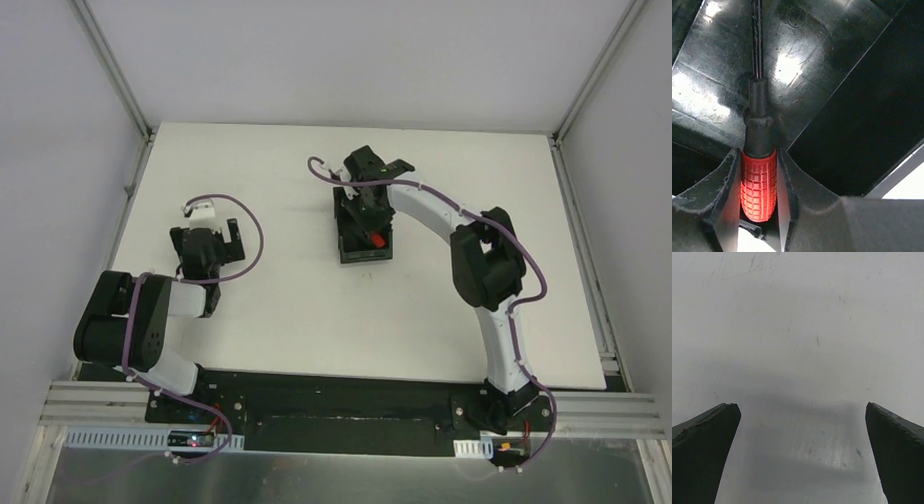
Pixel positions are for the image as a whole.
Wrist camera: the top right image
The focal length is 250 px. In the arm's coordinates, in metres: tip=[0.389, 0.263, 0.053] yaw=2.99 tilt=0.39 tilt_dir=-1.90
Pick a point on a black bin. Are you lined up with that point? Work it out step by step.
Black bin: pixel (690, 104)
Going straight down, the gripper lands at: (760, 153)
Error right in the picture: about -0.043 m
Error up in the picture: about 0.020 m
Picture right, in the arm's axes = (cos(yaw), sin(yaw)) = (cos(2.99), sin(2.99)) = (-0.989, 0.151)
Picture up, in the arm's axes = (-sin(yaw), cos(yaw)) = (-0.151, -0.989)
Move = error right * picture right + error up * picture up = -0.043 * (-0.989, 0.151) + 0.020 * (-0.151, -0.989) = (0.040, -0.026) m
Target = tip + move = (0.389, 0.263) + (0.040, -0.026) = (0.429, 0.237) m
Distance to move = sqrt(0.040^2 + (-0.026)^2) = 0.048 m
Lined up (within 0.02 m)? 0.048 >= 0.02, so no
